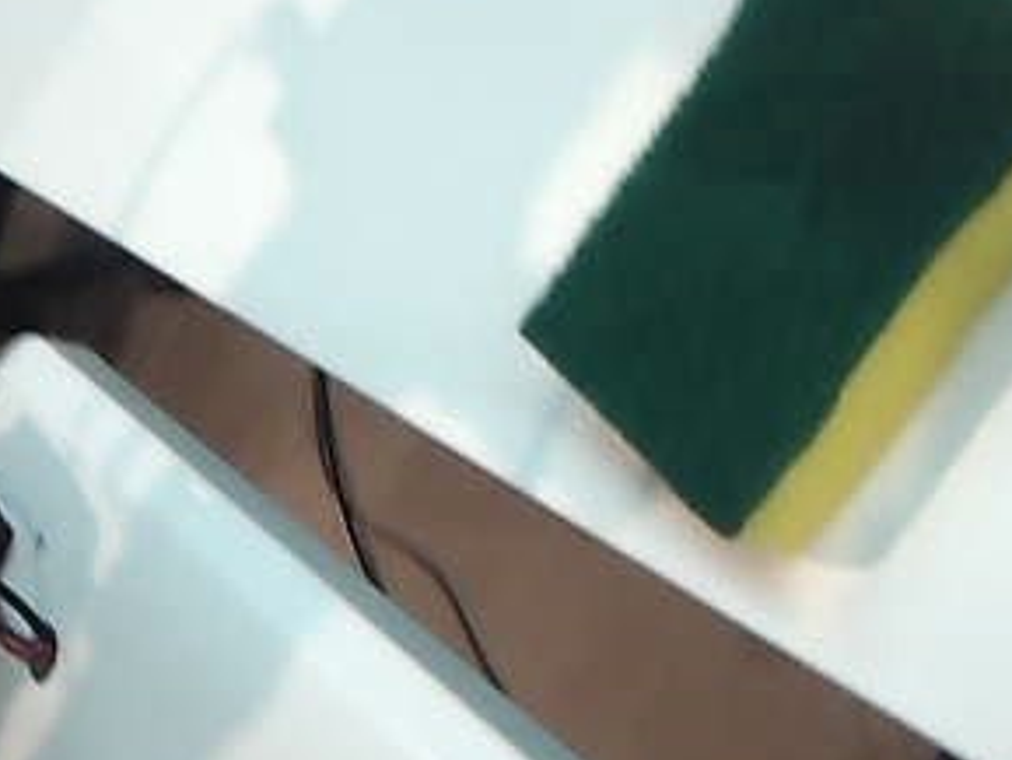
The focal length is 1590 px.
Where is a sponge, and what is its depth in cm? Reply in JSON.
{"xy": [898, 117], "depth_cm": 26.9}
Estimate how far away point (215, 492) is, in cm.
47.1
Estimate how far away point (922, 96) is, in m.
0.266
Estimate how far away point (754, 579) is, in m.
0.313
